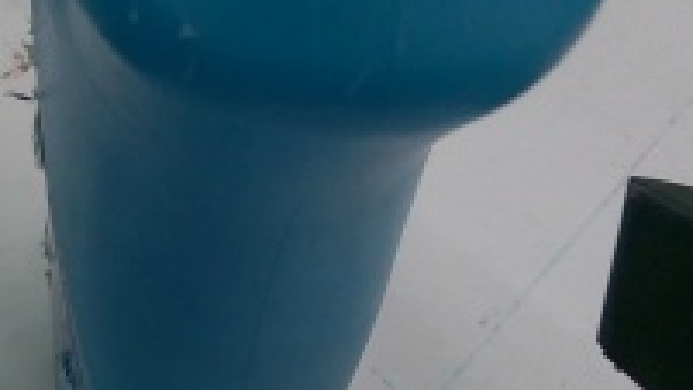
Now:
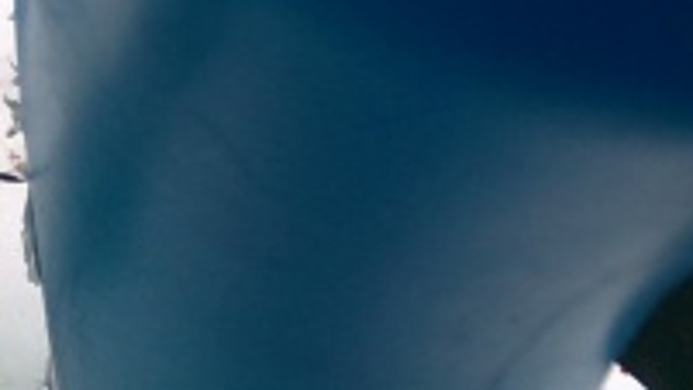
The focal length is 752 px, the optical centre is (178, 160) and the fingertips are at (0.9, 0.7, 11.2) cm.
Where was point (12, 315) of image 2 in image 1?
[16, 194]
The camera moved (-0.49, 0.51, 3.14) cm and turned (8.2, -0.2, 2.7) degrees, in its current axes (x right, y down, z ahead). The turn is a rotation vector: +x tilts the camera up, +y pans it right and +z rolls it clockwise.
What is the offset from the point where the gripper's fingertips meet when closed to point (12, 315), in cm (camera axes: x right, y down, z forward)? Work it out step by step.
Same point in image 1: (16, 194)
Lens distortion: small
With the camera's turn undone = (16, 194) rotated by (-8.2, 0.2, -2.7) degrees = (20, 311)
Shift in x = 20 - 12 = 8 px, too small to triangulate
Estimated depth ≈ 17.9 cm
Right of the camera = (x - centre x) × depth / focal length = (12 - 178) × 17.9 / 752 = -4.0 cm
Down from the camera = (y - centre y) × depth / focal length = (315 - 160) × 17.9 / 752 = 3.7 cm
Offset = (right, down, depth) - fingertips = (-4.0, 3.7, 17.9) - (0.9, 0.7, 11.2) = (-4.9, 3.0, 6.7) cm
Between the fingers? no
